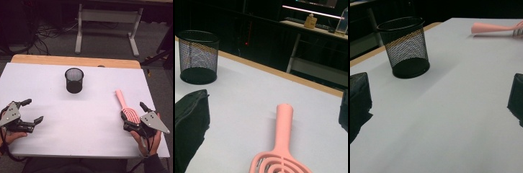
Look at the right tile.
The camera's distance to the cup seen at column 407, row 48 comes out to 283 mm.
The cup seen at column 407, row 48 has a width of 76 mm.
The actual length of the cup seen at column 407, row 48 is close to 127 mm.
